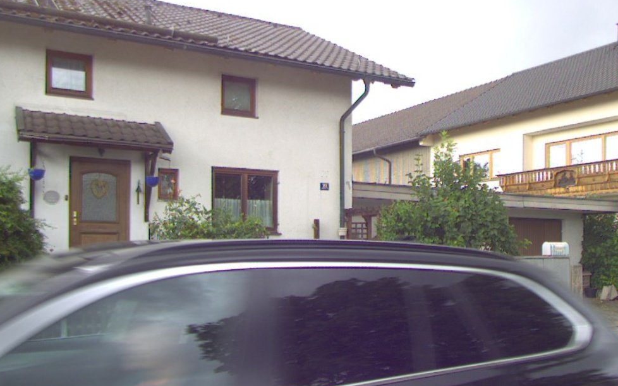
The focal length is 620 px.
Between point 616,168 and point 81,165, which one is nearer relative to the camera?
point 81,165

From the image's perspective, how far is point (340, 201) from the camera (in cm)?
1357

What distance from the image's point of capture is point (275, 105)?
13.1 metres

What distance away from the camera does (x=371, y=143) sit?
109ft

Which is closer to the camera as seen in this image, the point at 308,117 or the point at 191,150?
the point at 191,150

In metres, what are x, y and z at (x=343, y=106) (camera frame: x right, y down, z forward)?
(0.74, -1.76, 13.46)

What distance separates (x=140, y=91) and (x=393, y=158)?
2266 cm

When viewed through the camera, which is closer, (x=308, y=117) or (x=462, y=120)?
(x=308, y=117)

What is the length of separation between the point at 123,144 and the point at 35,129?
4.66 feet

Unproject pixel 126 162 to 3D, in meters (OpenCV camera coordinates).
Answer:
(-3.40, -0.53, 11.69)

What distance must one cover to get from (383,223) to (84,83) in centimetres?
594

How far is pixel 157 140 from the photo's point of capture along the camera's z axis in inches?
429

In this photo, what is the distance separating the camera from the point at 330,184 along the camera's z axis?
13582mm

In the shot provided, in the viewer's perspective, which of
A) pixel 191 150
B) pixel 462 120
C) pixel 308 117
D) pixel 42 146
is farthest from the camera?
pixel 462 120

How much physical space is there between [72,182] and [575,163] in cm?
1743

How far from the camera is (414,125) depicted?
31815 mm

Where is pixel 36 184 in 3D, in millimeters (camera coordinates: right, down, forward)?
(-4685, -135, 10859)

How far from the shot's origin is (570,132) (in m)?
24.2

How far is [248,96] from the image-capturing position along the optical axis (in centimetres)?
1289

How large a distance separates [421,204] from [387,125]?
26.6m

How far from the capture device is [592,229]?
753 inches

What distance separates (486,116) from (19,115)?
2111cm

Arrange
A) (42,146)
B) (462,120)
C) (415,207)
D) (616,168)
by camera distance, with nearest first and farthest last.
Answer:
(415,207), (42,146), (616,168), (462,120)
